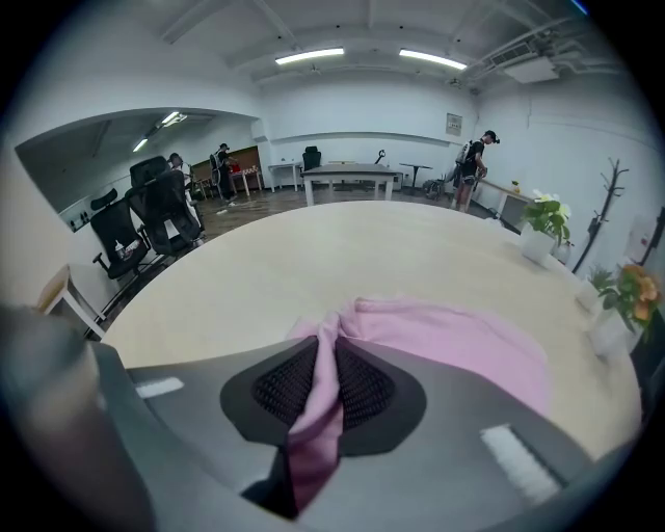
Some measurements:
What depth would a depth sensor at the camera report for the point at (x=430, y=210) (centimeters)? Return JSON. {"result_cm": 39.6}
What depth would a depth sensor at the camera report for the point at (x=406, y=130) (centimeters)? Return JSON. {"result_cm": 296.2}
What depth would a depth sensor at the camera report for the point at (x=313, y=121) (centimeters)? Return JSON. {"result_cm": 321.0}
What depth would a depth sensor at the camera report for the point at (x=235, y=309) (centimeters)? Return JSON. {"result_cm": 15.7}
